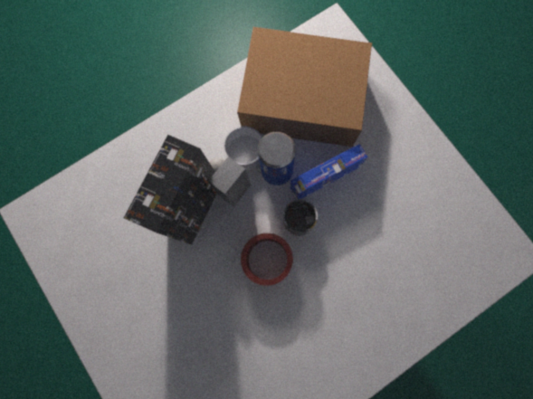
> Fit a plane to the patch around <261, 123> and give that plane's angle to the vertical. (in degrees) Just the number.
0
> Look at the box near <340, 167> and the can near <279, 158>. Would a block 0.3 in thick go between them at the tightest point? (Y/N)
Y
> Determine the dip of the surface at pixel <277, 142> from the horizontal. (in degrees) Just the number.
0
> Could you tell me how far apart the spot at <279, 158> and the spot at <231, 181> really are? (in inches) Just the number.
3.6
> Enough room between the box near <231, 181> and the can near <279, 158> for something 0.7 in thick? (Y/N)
Y
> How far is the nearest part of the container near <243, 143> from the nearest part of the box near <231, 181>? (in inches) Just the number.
0.4
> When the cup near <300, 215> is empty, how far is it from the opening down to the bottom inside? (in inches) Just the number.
1.8
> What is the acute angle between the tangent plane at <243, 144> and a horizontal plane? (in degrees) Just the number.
0
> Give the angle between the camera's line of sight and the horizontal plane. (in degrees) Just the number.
77
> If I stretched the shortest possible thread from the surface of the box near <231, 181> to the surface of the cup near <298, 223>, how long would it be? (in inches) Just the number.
3.5
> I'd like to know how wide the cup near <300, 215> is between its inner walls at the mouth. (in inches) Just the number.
2.3
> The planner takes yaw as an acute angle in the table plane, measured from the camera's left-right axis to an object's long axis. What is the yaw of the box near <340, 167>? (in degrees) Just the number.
28
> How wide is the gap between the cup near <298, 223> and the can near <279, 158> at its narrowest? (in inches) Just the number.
1.9
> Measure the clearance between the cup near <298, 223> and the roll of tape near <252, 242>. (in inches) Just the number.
0.8
